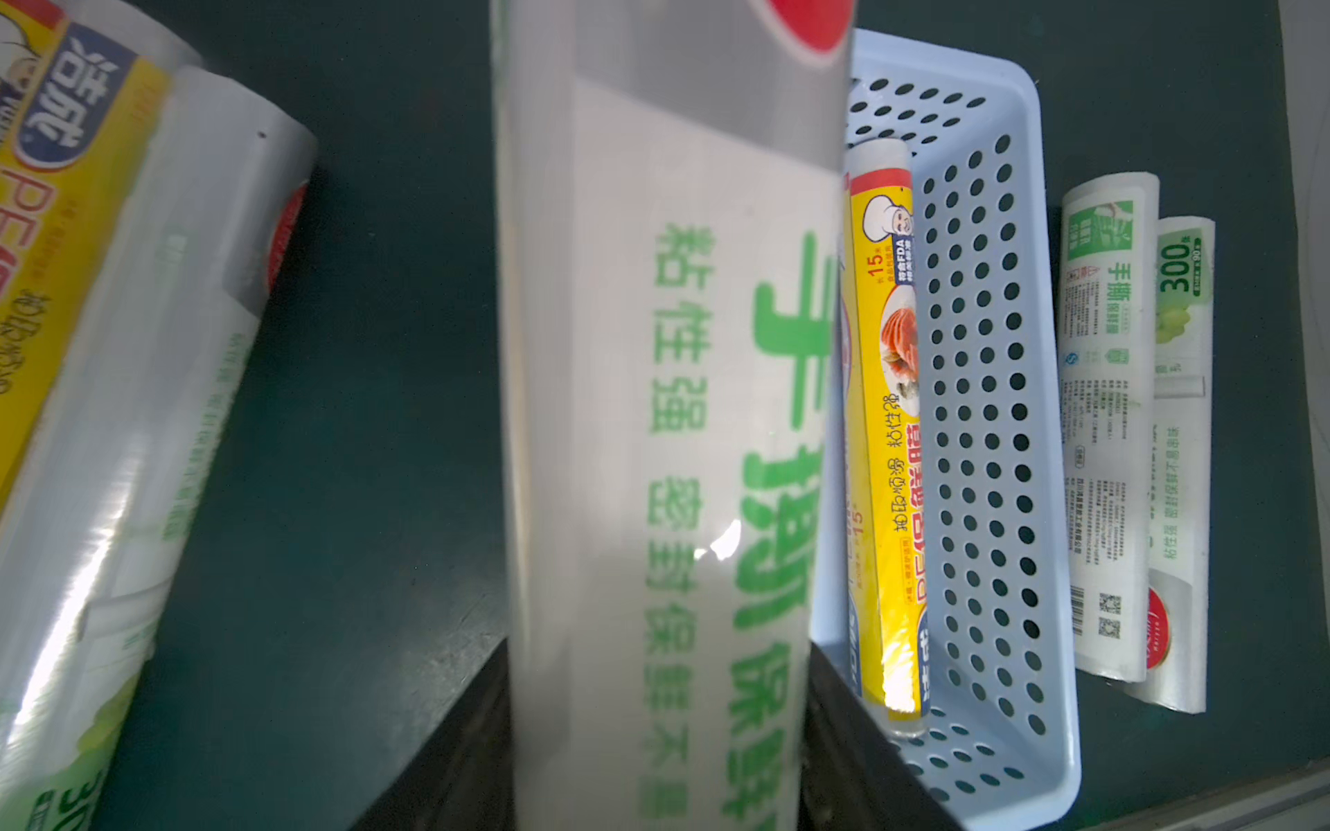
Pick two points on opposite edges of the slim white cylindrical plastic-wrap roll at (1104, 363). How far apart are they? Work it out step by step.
Physical size ≈ 30.1 cm
Edges: (1098, 674), (1109, 175)
Apparent size = √((1109 - 1098)² + (674 - 175)²) = 499 px
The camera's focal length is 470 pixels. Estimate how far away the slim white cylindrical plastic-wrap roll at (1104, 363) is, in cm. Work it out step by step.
Depth = focal length × physical size / apparent size = 470 × 30.1 / 499 = 28.4 cm
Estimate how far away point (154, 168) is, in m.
0.174
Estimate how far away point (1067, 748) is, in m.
0.222
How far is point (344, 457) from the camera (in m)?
0.224
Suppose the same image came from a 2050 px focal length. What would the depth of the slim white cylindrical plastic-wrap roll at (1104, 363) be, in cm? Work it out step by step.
Depth = focal length × physical size / apparent size = 2050 × 30.1 / 499 = 123.7 cm
